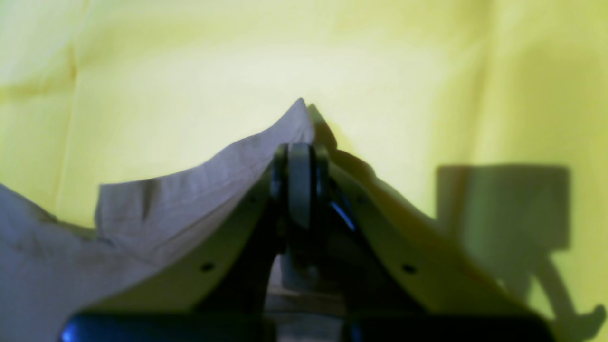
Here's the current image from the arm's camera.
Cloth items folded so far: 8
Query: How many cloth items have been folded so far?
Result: So far, 8 cloth items have been folded.
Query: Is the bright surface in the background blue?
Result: No, it is yellow.
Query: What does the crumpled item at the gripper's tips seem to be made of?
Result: Fabric.
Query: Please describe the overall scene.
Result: A dark gripper reaches in from the bottom of the view, with its tips at a crumpled, greyish-brown cloth. The cloth lies against a bright yellow, slightly creased surface. A dark shadow falls across the right side.
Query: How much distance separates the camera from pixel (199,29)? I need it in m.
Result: About 0.173 metres
